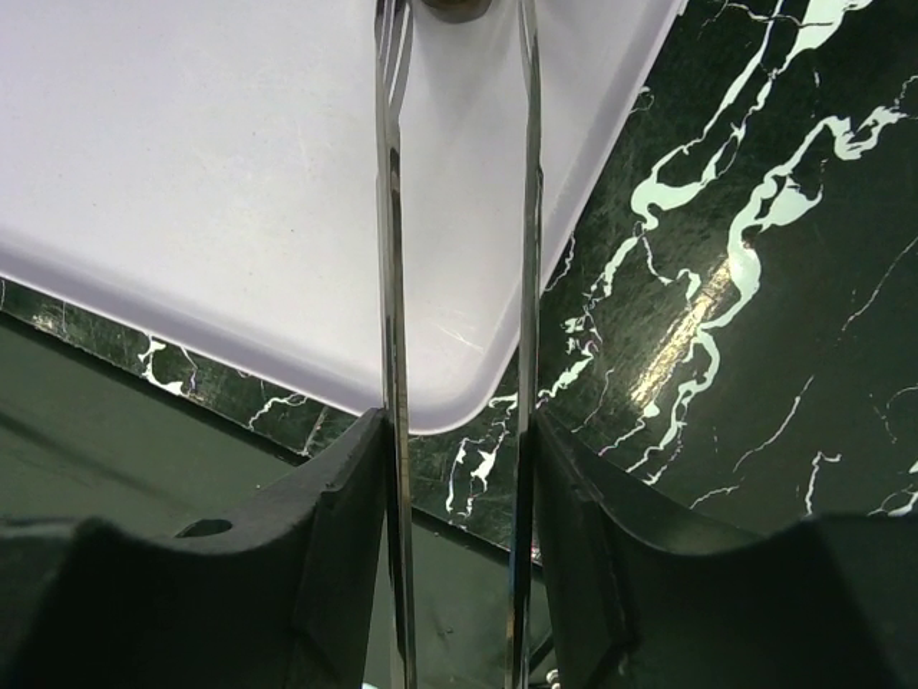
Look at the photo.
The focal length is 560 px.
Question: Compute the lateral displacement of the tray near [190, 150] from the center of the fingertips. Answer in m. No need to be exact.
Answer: My estimate is 0.11 m to the left.

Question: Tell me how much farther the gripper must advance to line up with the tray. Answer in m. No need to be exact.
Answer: 0.12 m ahead.

